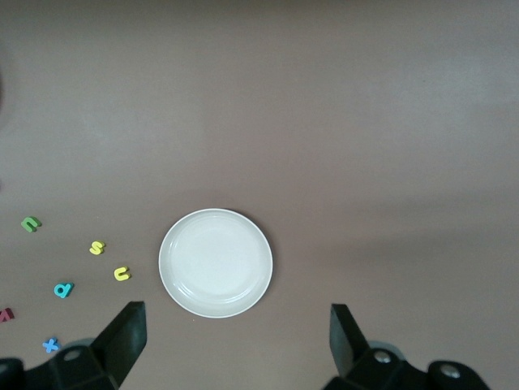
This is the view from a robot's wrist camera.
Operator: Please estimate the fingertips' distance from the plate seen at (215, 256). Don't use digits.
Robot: Forty-one centimetres
